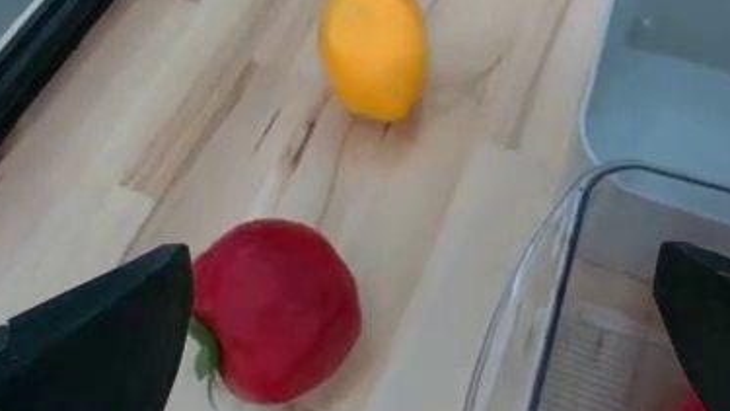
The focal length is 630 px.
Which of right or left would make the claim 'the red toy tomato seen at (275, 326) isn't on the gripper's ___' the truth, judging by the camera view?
right
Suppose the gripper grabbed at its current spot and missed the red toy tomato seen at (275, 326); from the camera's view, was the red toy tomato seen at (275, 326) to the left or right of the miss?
left
